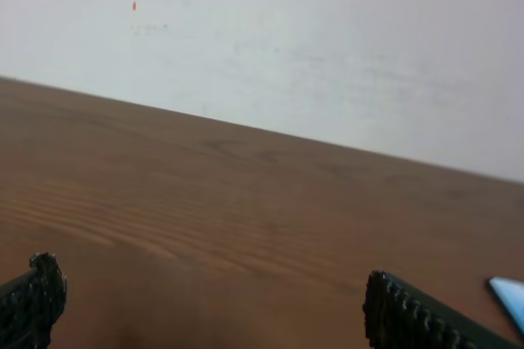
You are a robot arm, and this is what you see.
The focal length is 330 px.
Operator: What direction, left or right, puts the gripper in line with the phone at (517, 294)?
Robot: Going by the photo, right.
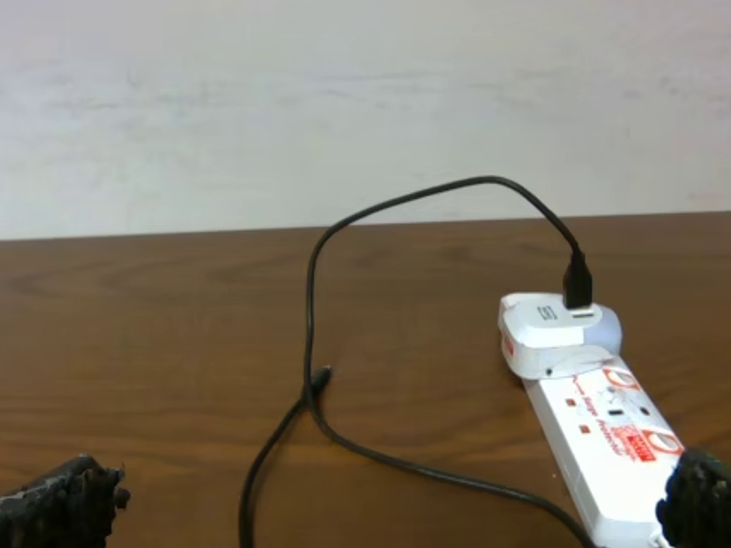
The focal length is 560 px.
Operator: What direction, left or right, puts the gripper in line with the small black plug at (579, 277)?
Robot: Going by the photo, right.
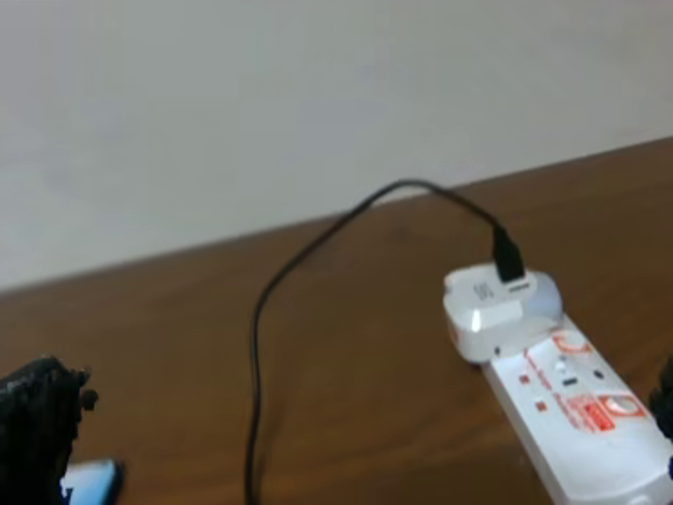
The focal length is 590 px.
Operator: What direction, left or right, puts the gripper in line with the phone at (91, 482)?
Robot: Going by the photo, left.
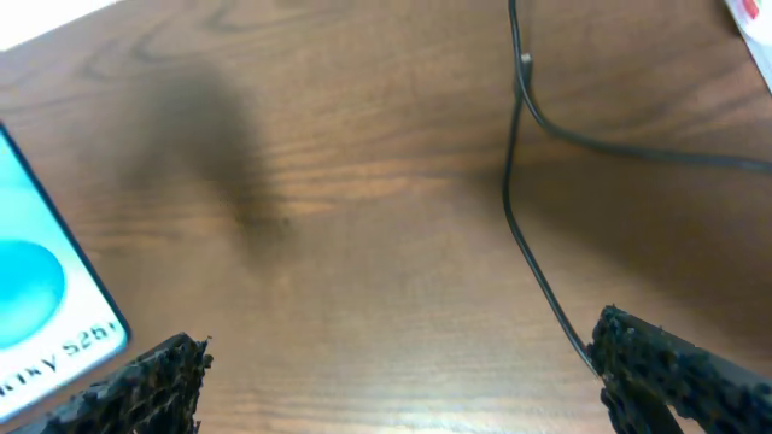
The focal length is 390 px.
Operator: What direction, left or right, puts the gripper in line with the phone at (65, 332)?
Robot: Going by the photo, left.
